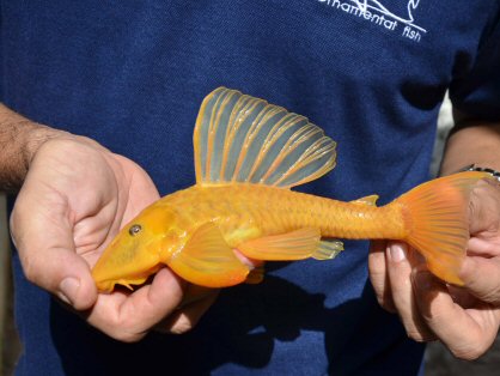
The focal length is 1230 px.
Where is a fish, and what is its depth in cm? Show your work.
Location: (272, 206)
Endpoints: (110, 242), (469, 195)
Size in the image = √((469 − 110)² + (242 − 195)²) = 362 px
Physical size ≈ 22.0 cm
Distance = focal length × physical size / size in the image = 1230 × 22.0 / 362 = 74.8 cm
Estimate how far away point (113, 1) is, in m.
0.83
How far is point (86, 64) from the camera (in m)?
0.84
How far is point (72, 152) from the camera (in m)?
0.72
